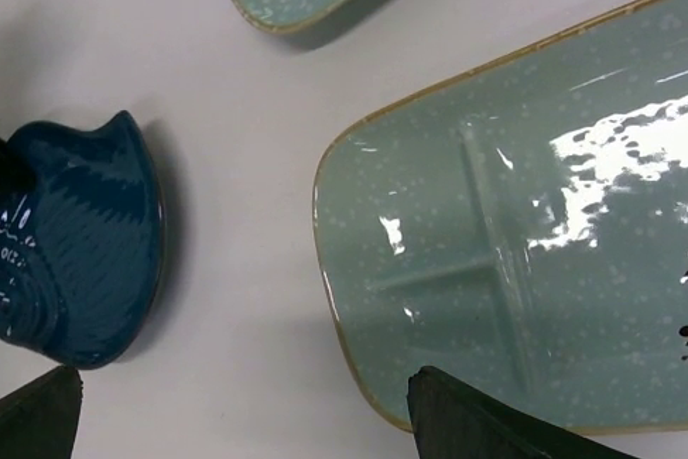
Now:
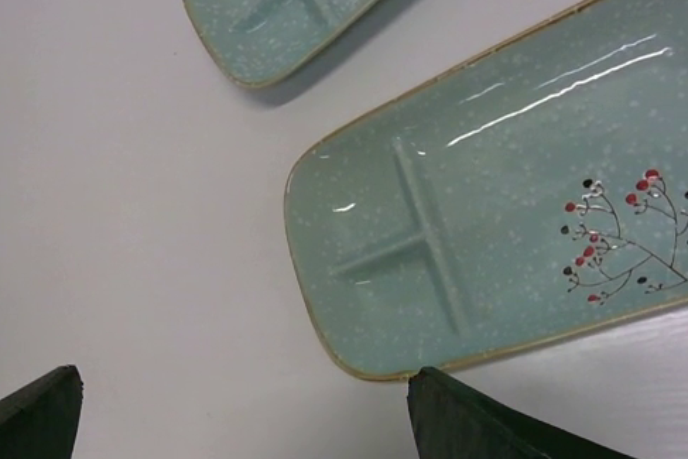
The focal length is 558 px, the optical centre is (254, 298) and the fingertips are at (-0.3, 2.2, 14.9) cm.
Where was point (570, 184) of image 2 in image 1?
out of view
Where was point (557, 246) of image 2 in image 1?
[675, 296]
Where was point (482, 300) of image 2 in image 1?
[561, 349]
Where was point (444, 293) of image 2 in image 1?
[511, 332]
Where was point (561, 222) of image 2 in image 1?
[687, 264]
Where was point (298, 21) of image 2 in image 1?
out of view
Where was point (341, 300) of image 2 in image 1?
[379, 322]
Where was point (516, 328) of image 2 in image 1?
[604, 398]
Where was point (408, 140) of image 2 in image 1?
[483, 127]
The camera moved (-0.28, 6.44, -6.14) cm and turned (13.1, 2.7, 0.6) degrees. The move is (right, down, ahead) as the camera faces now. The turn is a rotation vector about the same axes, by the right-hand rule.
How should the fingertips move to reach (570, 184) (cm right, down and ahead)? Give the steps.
Same point in image 1: out of view, so can't triangulate
Depth ≈ 25.0 cm
Right of the camera ≈ 14.3 cm
Down from the camera ≈ -5.2 cm
Offset = (right, down, depth) - fingertips = (14.3, -5.2, 25.0) - (-0.3, 2.2, 14.9) = (14.6, -7.4, 10.1) cm
Between the fingers? no
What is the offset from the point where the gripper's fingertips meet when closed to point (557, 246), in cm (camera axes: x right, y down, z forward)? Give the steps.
Same point in image 1: (675, 296)
Lens distortion: small
With the camera's turn undone = (675, 296) rotated by (-13.1, -2.7, -0.6) degrees = (645, 419)
Parallax in y = 419 - 246 = 173 px
Pixels from centre = 419 - 298 = 121 px
Depth = (focal length · move down - pixels from centre · move ahead) / parallax = (558 · 6.44 - 121 · (-6.14)) / 173 = (3593.52 - (-742.94)) / 173 = 4336.46 / 173 = 25.1 cm
Right of the camera = (x - centre x) · depth / focal length = (557 - 254) · 25.1 / 558 = 13.6 cm
Down from the camera = (y - centre y) · depth / focal length = (246 - 298) · 25.1 / 558 = -2.3 cm
Offset = (right, down, depth) - fingertips = (13.6, -2.3, 25.1) - (-0.3, 2.2, 14.9) = (13.9, -4.5, 10.2) cm
Between the fingers? no
